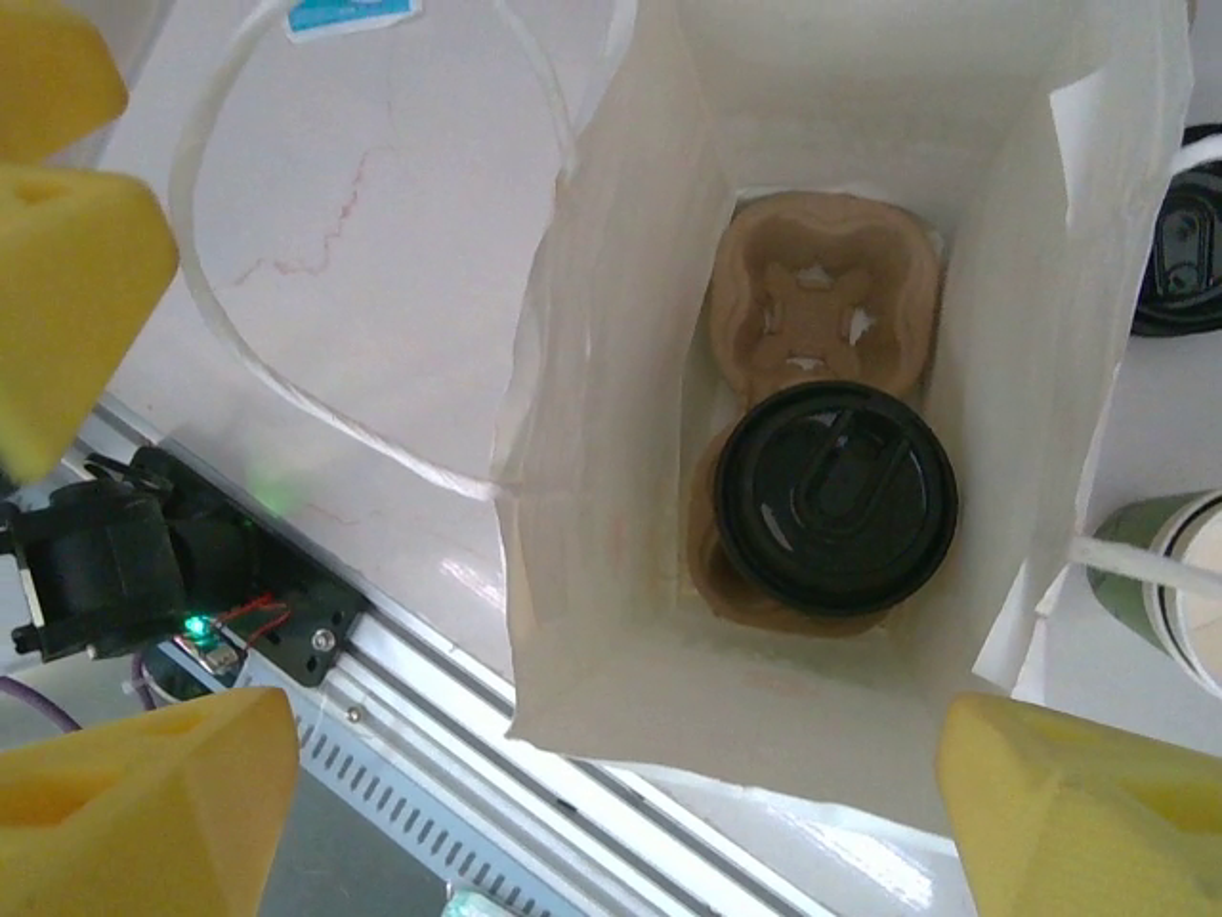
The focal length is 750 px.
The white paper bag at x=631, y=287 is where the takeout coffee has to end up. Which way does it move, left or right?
Left.

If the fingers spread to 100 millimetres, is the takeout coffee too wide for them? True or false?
False.

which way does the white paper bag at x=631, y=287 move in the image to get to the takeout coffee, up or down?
Down.

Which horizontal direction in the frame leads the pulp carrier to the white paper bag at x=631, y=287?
Left.

